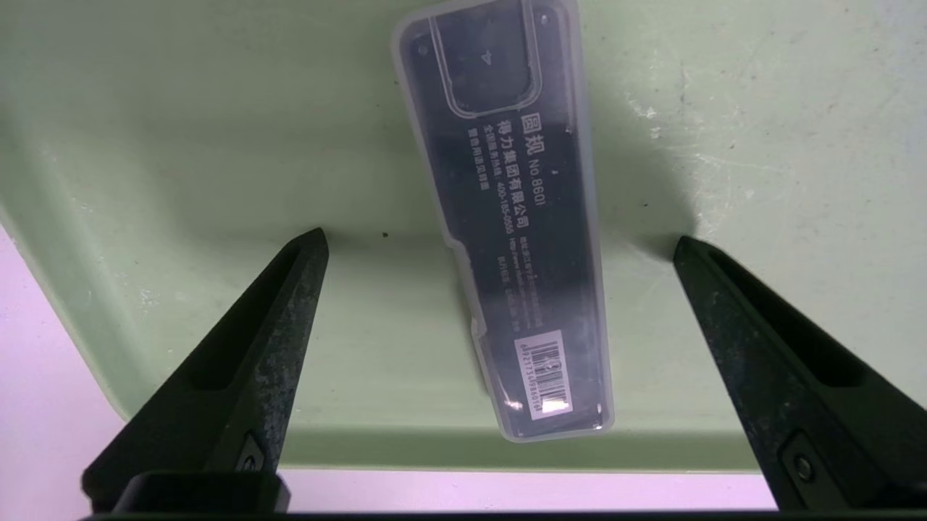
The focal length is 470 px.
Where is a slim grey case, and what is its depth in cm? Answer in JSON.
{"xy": [521, 239], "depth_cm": 11.0}
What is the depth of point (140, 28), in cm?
9.9
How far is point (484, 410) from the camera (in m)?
0.162
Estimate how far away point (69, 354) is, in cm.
15.2
